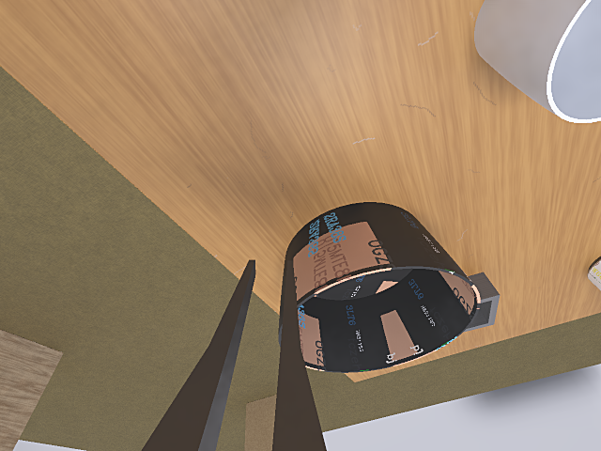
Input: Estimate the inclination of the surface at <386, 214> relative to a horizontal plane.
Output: 82 deg
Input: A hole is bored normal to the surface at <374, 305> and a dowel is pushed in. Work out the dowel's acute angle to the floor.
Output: 8 deg
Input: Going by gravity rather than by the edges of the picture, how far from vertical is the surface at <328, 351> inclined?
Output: 6 deg
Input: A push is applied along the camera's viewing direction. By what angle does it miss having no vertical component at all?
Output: 48 deg
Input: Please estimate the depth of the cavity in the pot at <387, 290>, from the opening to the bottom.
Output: 6.0 cm
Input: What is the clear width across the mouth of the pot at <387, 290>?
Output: 12.3 cm
